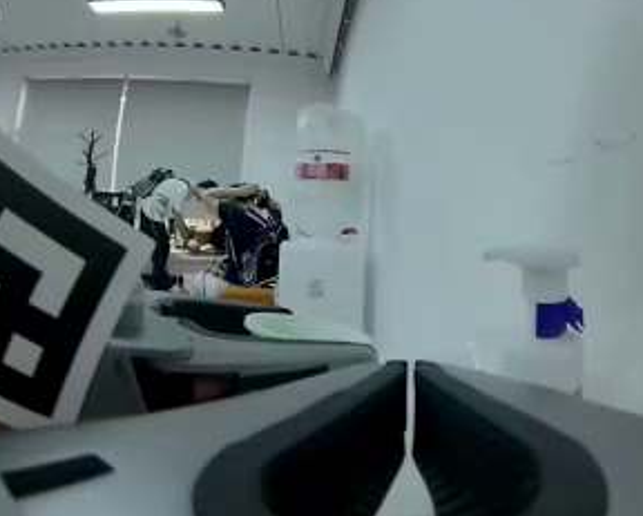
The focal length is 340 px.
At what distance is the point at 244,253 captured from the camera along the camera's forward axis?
2.069 meters

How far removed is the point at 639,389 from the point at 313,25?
401.3 cm

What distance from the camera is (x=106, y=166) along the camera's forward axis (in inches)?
161.64

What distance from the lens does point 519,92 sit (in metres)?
0.329

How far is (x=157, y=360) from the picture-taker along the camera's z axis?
0.377 feet

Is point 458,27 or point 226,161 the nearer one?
point 458,27

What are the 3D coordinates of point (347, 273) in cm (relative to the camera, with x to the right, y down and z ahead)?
(8.6, 5.4, 116.3)

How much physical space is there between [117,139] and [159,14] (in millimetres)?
1678

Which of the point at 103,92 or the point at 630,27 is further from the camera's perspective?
the point at 103,92

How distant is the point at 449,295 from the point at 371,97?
1.162m

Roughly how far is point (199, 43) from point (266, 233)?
3.278m

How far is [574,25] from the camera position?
217mm

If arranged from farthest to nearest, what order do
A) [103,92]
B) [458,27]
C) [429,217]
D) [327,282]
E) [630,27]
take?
1. [103,92]
2. [327,282]
3. [429,217]
4. [458,27]
5. [630,27]

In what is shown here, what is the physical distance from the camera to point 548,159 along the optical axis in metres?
0.286

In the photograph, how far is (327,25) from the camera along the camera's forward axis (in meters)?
3.146

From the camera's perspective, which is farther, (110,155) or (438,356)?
(110,155)

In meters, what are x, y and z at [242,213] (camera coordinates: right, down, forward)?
(-0.477, -0.258, 2.044)

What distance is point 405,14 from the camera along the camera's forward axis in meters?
0.878

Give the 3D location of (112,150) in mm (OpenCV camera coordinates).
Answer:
(-2748, -1262, 4083)

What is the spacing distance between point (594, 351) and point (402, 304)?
0.621 metres

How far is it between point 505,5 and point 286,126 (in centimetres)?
404.7

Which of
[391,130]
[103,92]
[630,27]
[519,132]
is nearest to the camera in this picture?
[630,27]

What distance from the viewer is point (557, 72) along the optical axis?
0.838 feet
